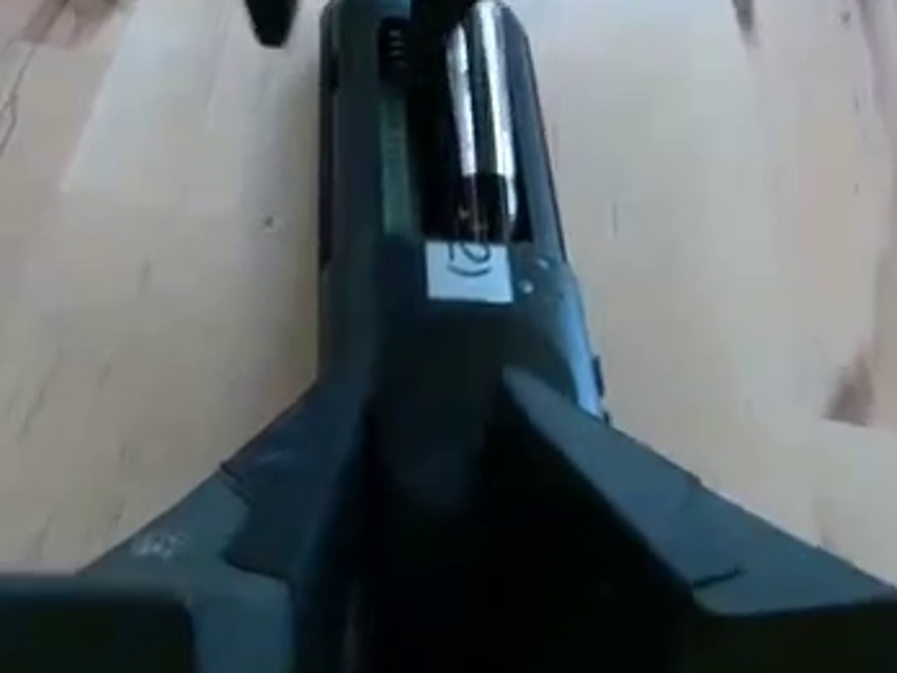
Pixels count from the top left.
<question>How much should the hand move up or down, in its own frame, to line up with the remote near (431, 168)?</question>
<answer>up by 0.022 m</answer>
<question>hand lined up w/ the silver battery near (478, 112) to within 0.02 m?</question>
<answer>nope</answer>
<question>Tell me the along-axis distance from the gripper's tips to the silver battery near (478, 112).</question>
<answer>0.041 m</answer>
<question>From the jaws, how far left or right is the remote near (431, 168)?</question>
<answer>right by 0.006 m</answer>
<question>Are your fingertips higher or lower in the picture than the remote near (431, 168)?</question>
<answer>lower</answer>
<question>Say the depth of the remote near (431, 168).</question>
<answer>0.135 m</answer>
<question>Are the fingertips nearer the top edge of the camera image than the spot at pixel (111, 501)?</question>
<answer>yep</answer>
